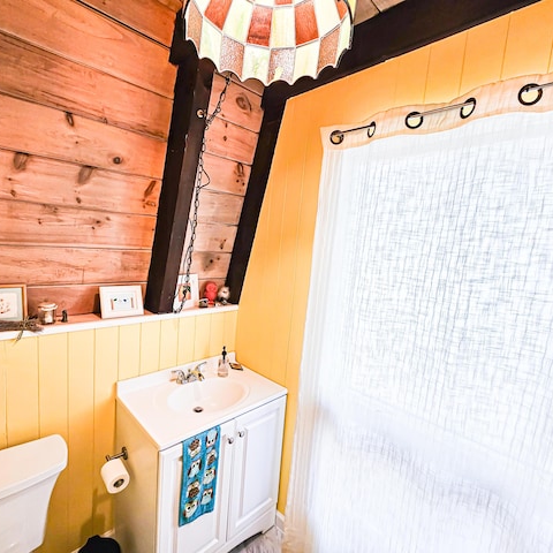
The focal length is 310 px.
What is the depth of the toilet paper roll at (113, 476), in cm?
142.3
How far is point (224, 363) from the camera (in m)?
1.94
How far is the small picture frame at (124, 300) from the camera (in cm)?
164.2
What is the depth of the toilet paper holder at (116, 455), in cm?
156.3
